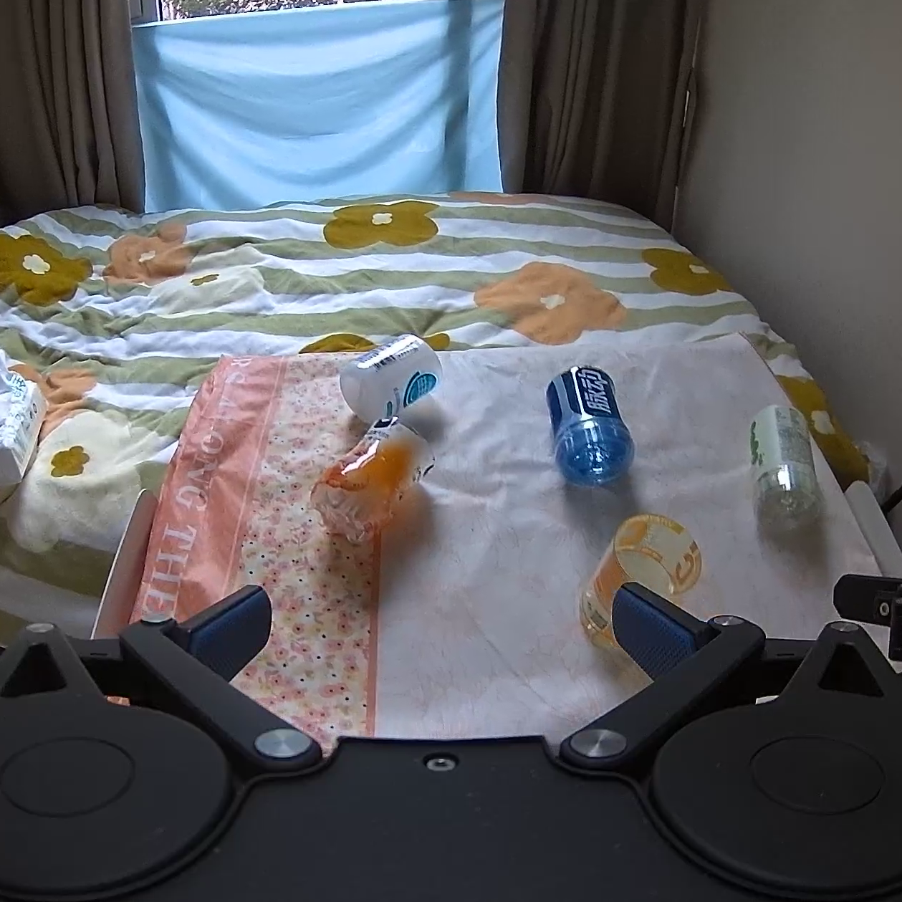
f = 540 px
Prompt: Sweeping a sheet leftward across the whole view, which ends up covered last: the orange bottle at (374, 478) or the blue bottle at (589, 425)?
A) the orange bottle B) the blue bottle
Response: A

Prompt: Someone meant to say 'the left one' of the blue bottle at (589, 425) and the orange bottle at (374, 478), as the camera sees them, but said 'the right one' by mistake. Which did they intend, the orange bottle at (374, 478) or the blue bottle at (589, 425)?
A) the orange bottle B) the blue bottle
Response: A

